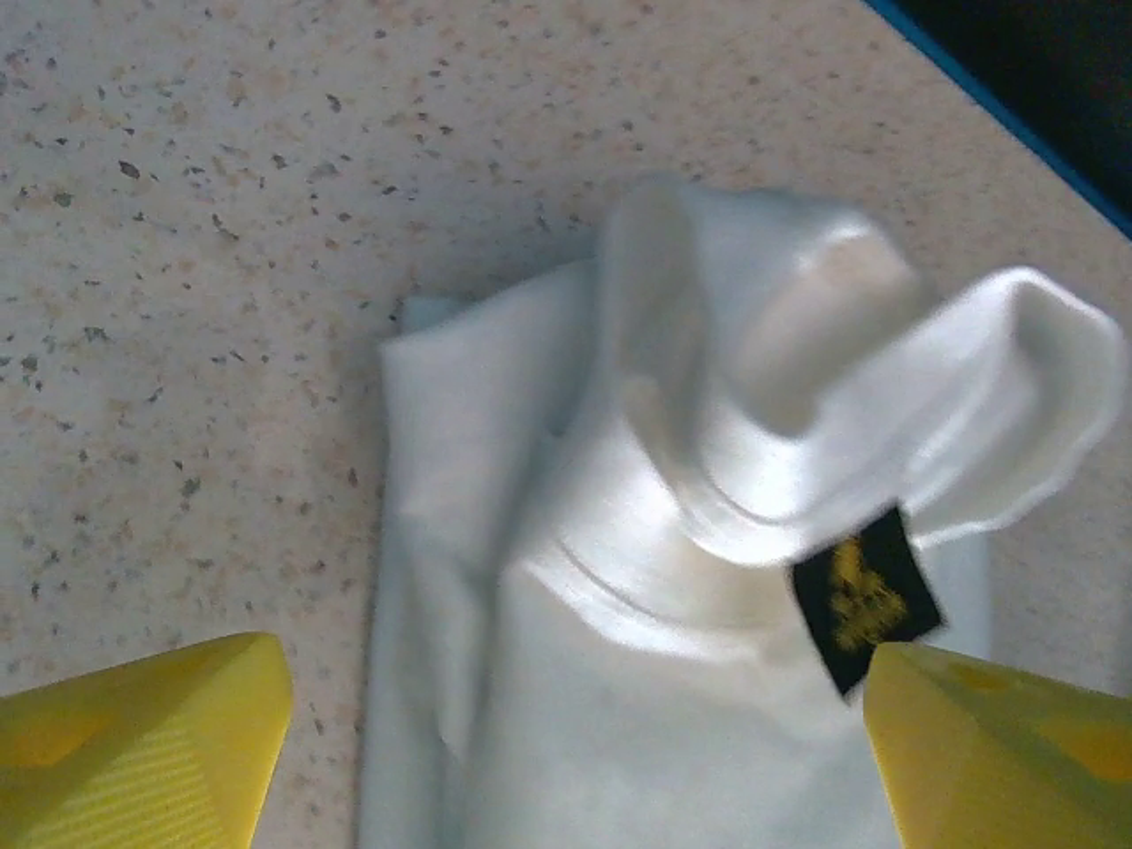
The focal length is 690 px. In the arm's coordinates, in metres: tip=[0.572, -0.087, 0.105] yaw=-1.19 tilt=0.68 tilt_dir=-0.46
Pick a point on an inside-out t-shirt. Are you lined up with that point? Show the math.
Inside-out t-shirt: pixel (602, 710)
Where the gripper would land, going straight down: (398, 553)
Error right in the image ≈ 0.031 m
Error up in the image ≈ -0.028 m
Image right, in the arm's axes = (cos(yaw), sin(yaw)) = (cos(-1.19), sin(-1.19)) = (0.372, -0.928)
Image up, in the arm's axes = (-sin(yaw), cos(yaw)) = (0.928, 0.372)
Move = error right × image right + error up × image up = 0.031 × (0.372, -0.928) + (-0.028) × (0.928, 0.372) = (-0.014, -0.039) m
Goal = tip + move = (0.572, -0.087) + (-0.014, -0.039) = (0.558, -0.126) m
Length of the move = √((-0.014)² + (-0.039)²) = 0.041 m
Lined up (within 0.02 m)? 0.041 ≥ 0.02, so no
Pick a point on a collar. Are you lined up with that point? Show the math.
Collar: pixel (832, 391)
Where the gripper would land, going straight down: (398, 553)
Error right in the image ≈ 0.070 m
Error up in the image ≈ 0.039 m
Image right, in the arm's axes = (cos(yaw), sin(yaw)) = (cos(-1.19), sin(-1.19)) = (0.372, -0.928)
Image up, in the arm's axes = (-sin(yaw), cos(yaw)) = (0.928, 0.372)
Move = error right × image right + error up × image up = 0.070 × (0.372, -0.928) + 0.039 × (0.928, 0.372) = (0.062, -0.050) m
Goal = tip + move = (0.572, -0.087) + (0.062, -0.050) = (0.634, -0.137) m
Length of the move = √(0.062² + (-0.050)²) = 0.080 m
Lined up (within 0.02 m)? 0.080 ≥ 0.02, so no
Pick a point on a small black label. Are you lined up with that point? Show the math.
Small black label: pixel (865, 596)
Where the gripper would land, going straight down: (398, 553)
Error right in the image ≈ 0.083 m
Error up in the image ≈ -0.006 m
Image right, in the arm's axes = (cos(yaw), sin(yaw)) = (cos(-1.19), sin(-1.19)) = (0.372, -0.928)
Image up, in the arm's axes = (-sin(yaw), cos(yaw)) = (0.928, 0.372)
Move = error right × image right + error up × image up = 0.083 × (0.372, -0.928) + (-0.006) × (0.928, 0.372) = (0.025, -0.079) m
Goal = tip + move = (0.572, -0.087) + (0.025, -0.079) = (0.597, -0.166) m
Length of the move = √(0.025² + (-0.079)²) = 0.083 m
Lined up (within 0.02 m)? 0.083 ≥ 0.02, so no
